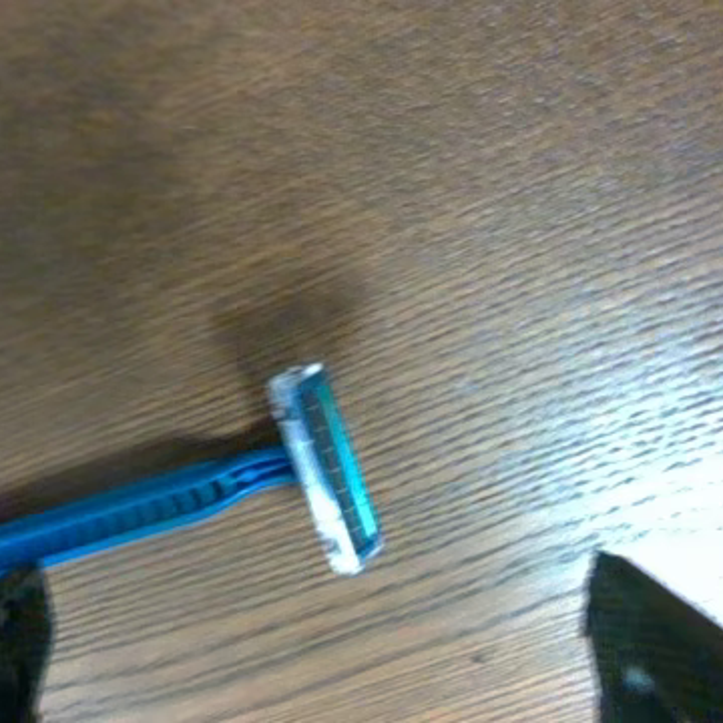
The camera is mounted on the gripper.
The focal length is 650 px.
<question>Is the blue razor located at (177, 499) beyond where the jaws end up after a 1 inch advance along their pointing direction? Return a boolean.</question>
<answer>True</answer>
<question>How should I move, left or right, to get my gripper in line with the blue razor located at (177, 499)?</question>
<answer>Left.</answer>
